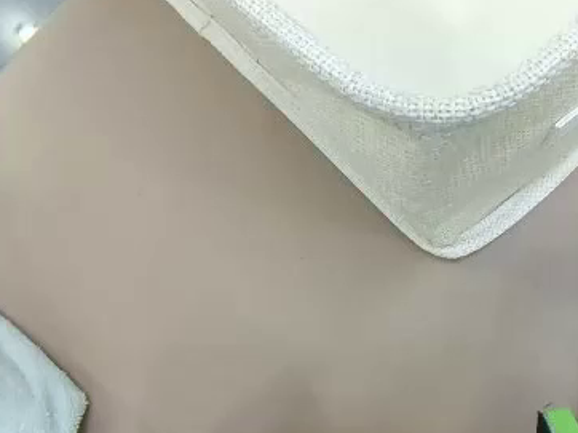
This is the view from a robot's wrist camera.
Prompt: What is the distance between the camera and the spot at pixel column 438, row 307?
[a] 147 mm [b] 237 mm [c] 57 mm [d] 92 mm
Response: [b]

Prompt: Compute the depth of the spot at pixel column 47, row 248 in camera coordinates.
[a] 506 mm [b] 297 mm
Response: [b]

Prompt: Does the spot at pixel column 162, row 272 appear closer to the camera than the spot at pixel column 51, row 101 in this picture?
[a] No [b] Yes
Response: [b]

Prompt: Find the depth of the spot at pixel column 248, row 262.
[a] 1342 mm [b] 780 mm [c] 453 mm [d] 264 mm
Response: [d]

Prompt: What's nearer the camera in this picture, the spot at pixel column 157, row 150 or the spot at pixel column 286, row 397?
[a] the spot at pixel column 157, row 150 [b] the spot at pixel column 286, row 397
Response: [b]

